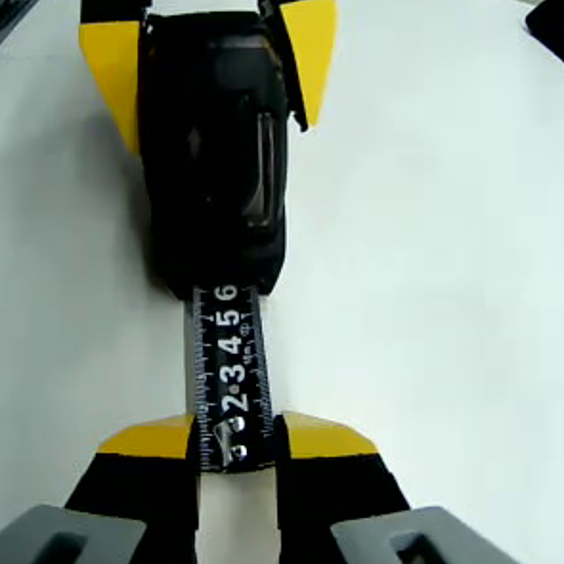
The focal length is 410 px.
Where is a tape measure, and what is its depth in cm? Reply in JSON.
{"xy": [234, 408], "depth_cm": 11.9}
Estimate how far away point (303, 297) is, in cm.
14.8
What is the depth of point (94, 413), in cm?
12.3
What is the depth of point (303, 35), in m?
0.12
